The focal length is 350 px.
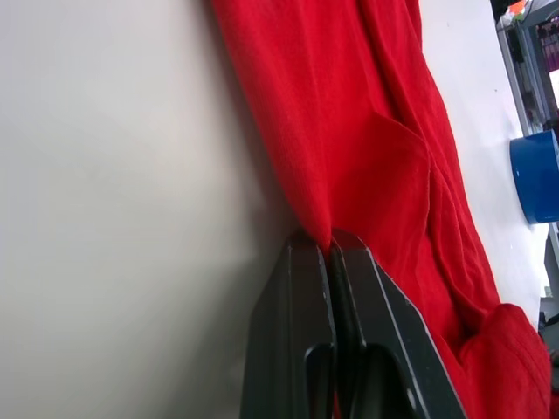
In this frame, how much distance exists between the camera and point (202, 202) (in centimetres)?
8.0

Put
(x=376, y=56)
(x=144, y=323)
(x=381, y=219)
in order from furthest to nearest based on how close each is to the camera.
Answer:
1. (x=376, y=56)
2. (x=381, y=219)
3. (x=144, y=323)

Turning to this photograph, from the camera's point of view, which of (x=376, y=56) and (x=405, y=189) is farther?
(x=376, y=56)

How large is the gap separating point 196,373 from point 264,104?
65 mm

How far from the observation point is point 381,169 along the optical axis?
11.8 cm

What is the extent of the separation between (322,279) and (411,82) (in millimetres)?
162

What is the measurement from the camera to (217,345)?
0.077m

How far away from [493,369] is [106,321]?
0.173m

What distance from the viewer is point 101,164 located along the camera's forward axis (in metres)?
0.070

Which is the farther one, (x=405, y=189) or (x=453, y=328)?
(x=453, y=328)

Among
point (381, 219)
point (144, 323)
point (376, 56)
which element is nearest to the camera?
point (144, 323)

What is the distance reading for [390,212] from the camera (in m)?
0.112

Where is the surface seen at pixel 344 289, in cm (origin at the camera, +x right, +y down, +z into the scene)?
(1.2, 1.5, 6.6)

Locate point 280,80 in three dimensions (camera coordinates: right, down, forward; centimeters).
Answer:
(0.0, -3.3, 8.9)

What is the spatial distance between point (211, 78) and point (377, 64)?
108mm

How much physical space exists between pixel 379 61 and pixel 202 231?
13.3 centimetres

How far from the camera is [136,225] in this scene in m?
0.072

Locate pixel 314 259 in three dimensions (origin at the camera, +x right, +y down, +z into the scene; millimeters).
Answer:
(7, 11, 72)

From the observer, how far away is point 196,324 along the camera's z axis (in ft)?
0.245

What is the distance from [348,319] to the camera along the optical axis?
6.1 centimetres

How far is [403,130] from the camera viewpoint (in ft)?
0.413

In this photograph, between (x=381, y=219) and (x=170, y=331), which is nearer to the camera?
(x=170, y=331)
